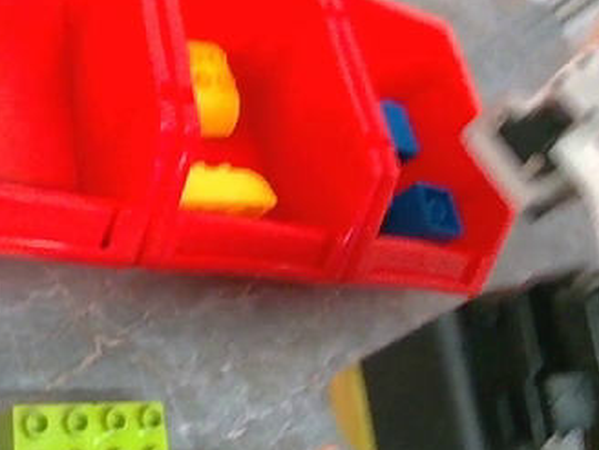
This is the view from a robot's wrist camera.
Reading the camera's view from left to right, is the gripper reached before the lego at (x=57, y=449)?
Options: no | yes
no
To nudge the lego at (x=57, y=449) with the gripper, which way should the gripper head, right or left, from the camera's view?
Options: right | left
left
